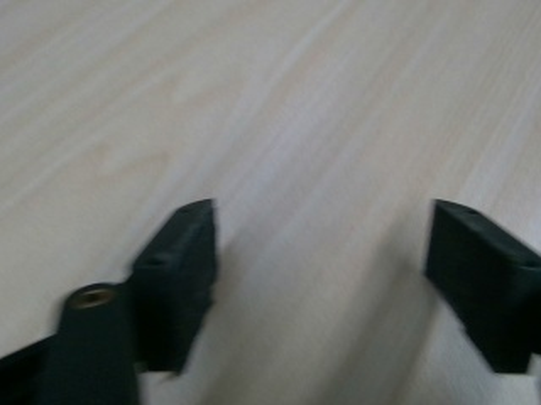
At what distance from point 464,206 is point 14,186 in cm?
14.1

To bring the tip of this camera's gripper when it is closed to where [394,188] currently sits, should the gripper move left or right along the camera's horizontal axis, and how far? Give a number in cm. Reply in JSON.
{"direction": "right", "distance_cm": 2.7}

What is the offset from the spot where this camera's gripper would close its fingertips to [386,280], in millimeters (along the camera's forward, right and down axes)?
(-2, 20, 17)

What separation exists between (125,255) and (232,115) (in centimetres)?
6.2

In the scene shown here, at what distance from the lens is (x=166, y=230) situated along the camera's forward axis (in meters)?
0.080

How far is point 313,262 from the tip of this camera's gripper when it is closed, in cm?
1.2

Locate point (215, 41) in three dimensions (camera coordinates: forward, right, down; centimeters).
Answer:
(15.5, -2.3, -6.8)

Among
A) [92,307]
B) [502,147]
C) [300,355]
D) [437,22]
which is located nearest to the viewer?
[92,307]

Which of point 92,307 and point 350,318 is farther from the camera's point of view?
point 350,318

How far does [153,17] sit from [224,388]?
15.0 cm

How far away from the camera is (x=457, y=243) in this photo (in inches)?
3.14

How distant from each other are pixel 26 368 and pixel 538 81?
183 millimetres

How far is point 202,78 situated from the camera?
5.77 inches

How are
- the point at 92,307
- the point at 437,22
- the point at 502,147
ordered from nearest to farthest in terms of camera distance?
the point at 92,307 < the point at 502,147 < the point at 437,22

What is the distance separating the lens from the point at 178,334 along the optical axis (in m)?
0.071

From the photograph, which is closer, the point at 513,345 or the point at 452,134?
the point at 513,345

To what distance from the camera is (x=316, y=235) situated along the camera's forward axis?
0.118 m

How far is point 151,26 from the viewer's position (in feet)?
0.525

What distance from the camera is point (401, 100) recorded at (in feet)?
0.453

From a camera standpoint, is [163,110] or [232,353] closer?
[232,353]

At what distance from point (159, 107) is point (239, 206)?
2.06 inches

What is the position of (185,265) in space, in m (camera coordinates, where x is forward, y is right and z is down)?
(0.073, -0.017, 0.012)

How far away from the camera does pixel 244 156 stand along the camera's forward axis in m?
0.131

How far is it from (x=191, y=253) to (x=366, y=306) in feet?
0.191

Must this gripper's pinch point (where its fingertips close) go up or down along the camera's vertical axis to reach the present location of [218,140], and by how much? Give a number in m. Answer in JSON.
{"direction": "up", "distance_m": 0.030}

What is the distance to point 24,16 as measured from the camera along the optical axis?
0.166 metres

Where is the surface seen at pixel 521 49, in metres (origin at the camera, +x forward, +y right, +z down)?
(0.146, 0.105, -0.064)
